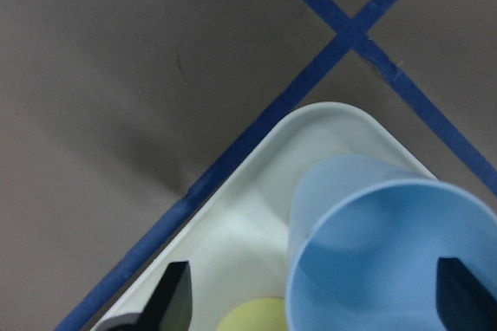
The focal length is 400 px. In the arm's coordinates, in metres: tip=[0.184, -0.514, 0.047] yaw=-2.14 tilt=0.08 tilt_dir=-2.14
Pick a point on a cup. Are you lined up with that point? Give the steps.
Cup: pixel (373, 223)
Where the gripper would land: (300, 236)
Error right in the picture ≈ 0.038 m
Error up in the picture ≈ 0.002 m
Picture right, in the arm's axes = (cos(yaw), sin(yaw)) = (cos(-2.14), sin(-2.14)) = (-0.539, -0.842)
Picture up, in the arm's axes = (-sin(yaw), cos(yaw)) = (0.842, -0.539)
Move = error right · picture right + error up · picture up = 0.038 · (-0.539, -0.842) + 0.002 · (0.842, -0.539) = (-0.019, -0.033) m
Target = tip + move = (0.184, -0.514) + (-0.019, -0.033) = (0.165, -0.547) m
Distance to move = √((-0.019)² + (-0.033)²) = 0.038 m
Lined up (within 0.02 m)? 0.038 ≥ 0.02, so no
